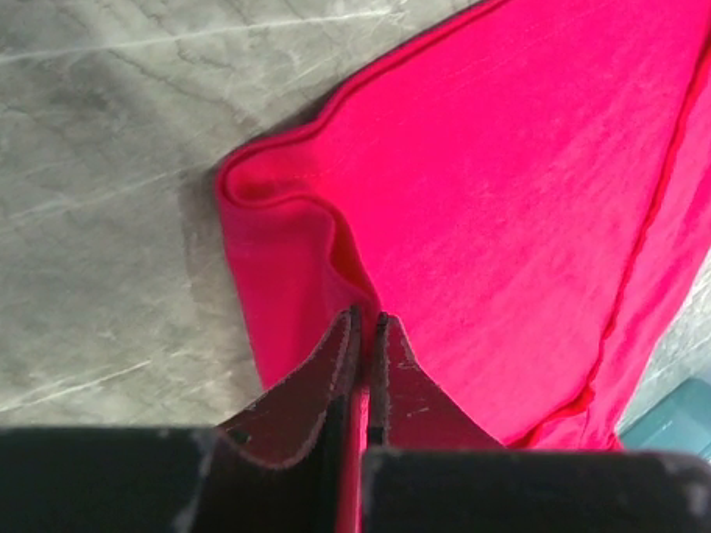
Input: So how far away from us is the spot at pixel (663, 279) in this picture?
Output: around 41.8 cm
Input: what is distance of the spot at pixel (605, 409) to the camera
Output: around 57.6 cm
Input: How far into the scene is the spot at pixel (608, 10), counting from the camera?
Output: around 19.9 cm
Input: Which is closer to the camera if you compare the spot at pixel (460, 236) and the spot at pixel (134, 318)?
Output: the spot at pixel (134, 318)
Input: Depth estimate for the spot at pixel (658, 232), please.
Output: around 35.8 cm
